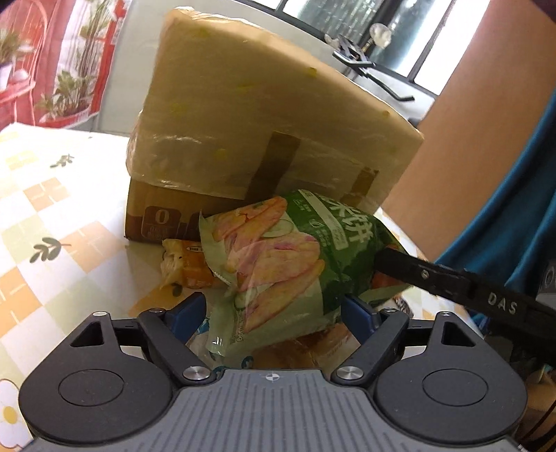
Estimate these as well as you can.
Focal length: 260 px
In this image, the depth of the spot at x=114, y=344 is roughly 6.5 cm.
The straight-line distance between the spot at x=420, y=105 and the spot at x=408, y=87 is 17.1 cm.
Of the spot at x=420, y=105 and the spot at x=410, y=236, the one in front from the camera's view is the spot at x=410, y=236.
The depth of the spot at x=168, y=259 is 20.9 cm.
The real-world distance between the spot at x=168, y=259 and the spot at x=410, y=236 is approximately 60.2 cm.
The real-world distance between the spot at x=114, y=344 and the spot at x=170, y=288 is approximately 15.5 cm.
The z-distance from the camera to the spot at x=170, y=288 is 21.4 cm.
